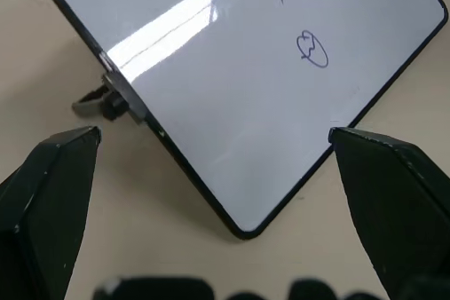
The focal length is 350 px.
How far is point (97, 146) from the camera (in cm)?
10.6
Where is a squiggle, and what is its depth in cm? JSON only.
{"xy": [313, 49], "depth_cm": 24.3}
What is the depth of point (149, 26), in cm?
20.3
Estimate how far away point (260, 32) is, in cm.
23.0
